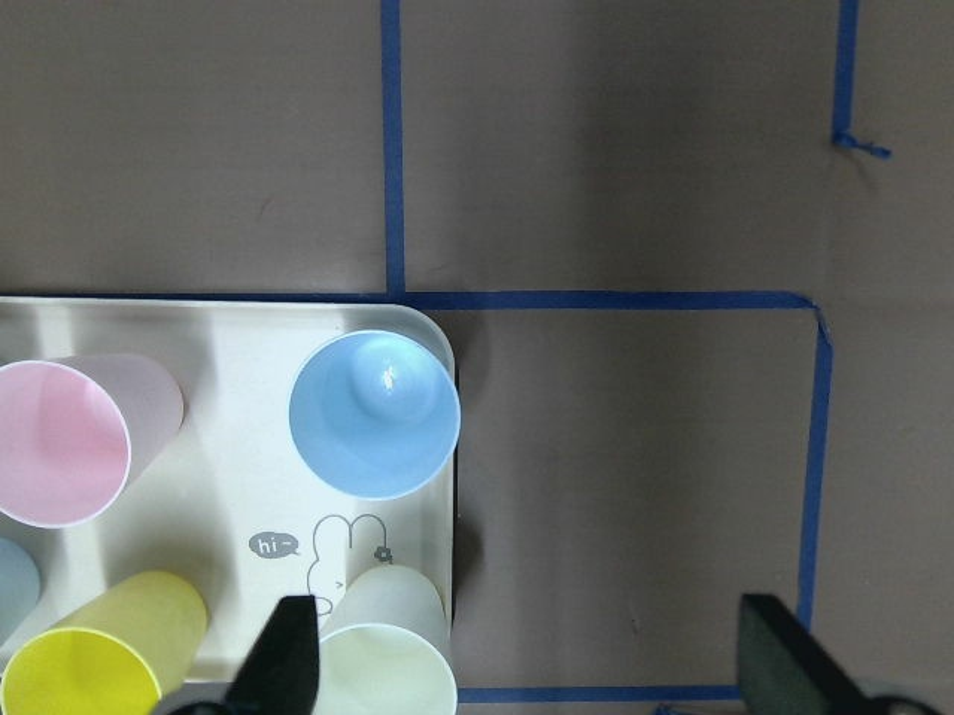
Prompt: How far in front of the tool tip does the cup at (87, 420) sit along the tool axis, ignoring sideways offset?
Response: 20.6 cm.

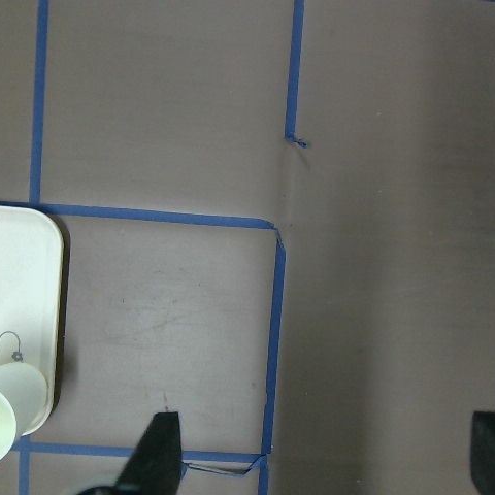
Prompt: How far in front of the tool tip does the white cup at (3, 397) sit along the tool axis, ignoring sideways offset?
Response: 21.9 cm.

